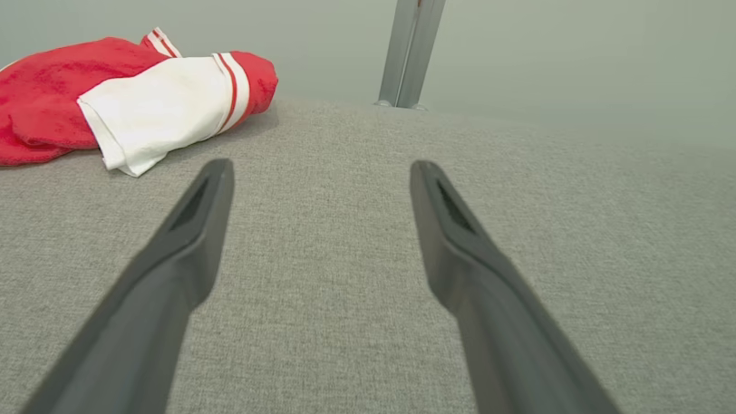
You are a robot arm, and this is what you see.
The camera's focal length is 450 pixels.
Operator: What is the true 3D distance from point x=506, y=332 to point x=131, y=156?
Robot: 0.292 m
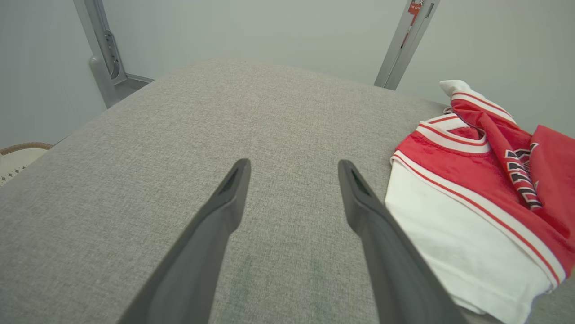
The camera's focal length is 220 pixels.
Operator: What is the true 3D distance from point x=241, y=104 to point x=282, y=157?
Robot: 0.108 m
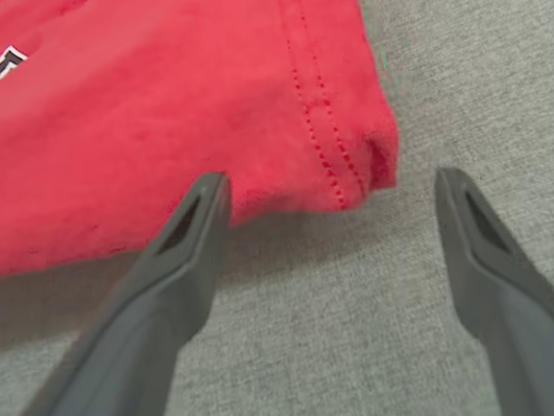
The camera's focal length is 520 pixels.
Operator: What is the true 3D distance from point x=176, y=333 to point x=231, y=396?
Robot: 0.064 m
